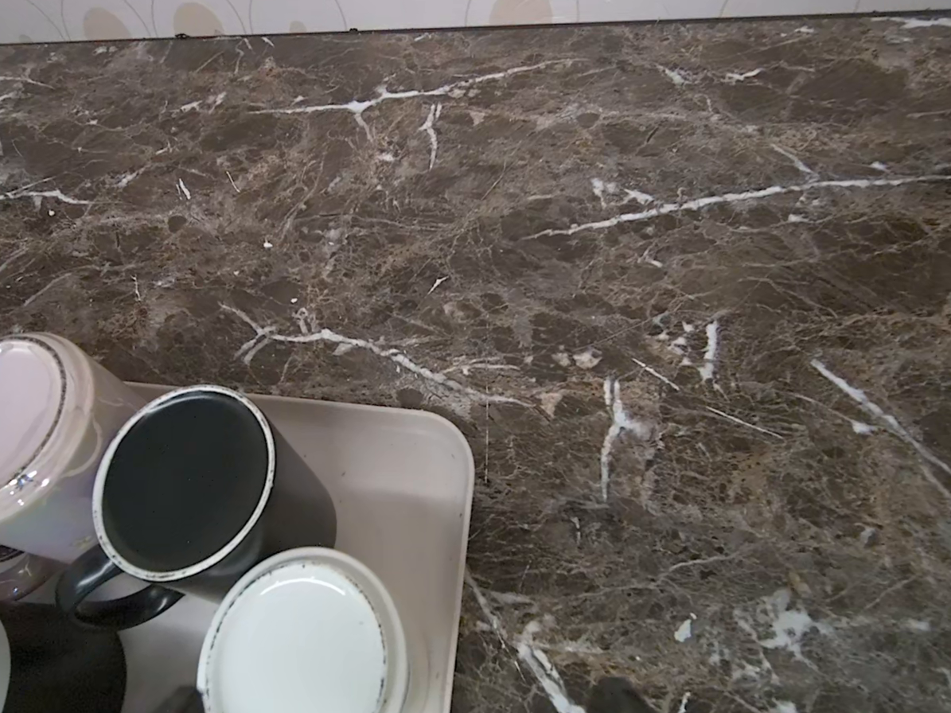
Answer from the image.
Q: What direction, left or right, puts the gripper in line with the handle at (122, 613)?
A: Left, I think.
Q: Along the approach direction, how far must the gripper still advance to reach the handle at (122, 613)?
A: Close to 12.3 cm.
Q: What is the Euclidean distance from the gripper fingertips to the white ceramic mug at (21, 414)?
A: The fingertips are 20.4 cm from the white ceramic mug at (21, 414).
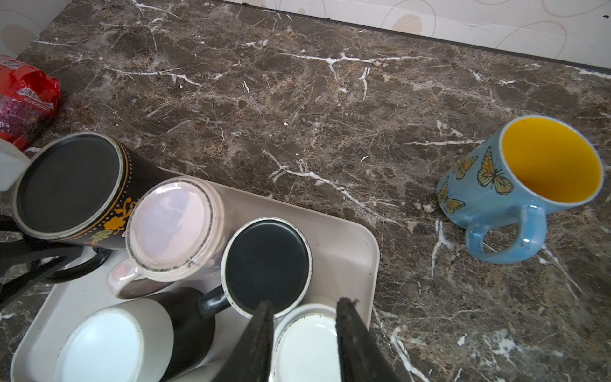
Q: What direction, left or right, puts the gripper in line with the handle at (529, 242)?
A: Right, I think.
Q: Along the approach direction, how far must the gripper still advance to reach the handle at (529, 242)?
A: Close to 8.1 cm.
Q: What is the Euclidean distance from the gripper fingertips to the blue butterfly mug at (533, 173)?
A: The fingertips are 29.6 cm from the blue butterfly mug.
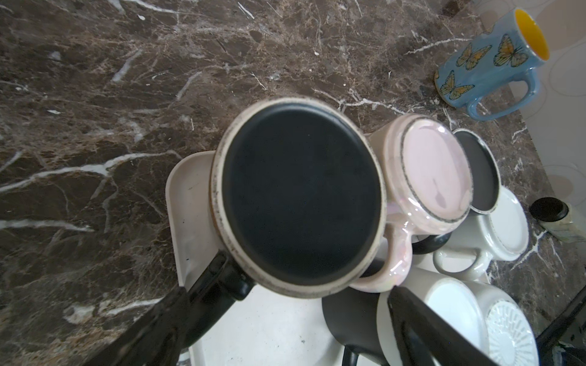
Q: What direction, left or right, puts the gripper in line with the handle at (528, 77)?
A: Right, I think.
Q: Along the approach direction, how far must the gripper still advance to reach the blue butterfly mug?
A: Close to 27.5 cm.
